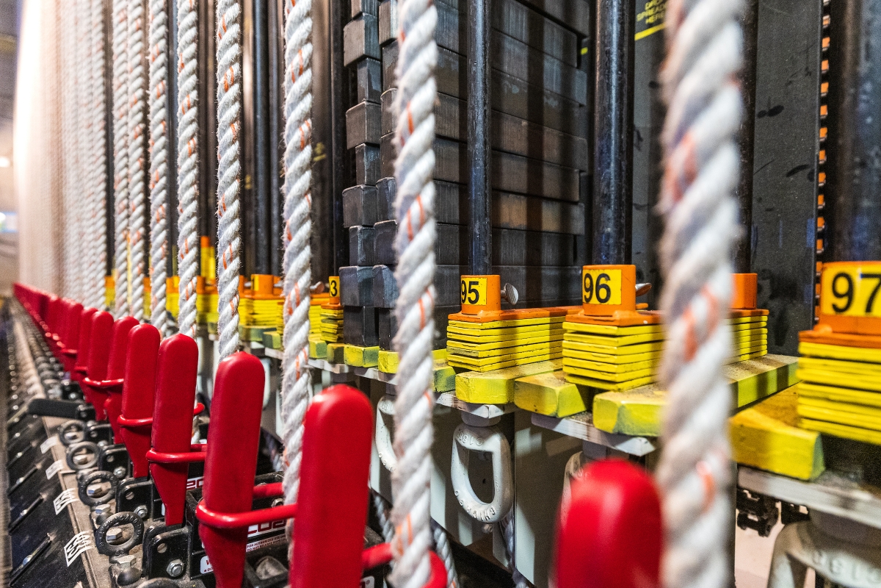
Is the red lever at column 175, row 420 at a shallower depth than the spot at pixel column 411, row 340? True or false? false
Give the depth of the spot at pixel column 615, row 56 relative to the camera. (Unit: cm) 80 centimeters
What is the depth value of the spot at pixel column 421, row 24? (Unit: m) 0.46 meters
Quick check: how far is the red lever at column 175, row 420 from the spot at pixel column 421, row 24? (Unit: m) 0.49 meters
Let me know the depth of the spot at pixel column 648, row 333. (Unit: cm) 73 centimeters
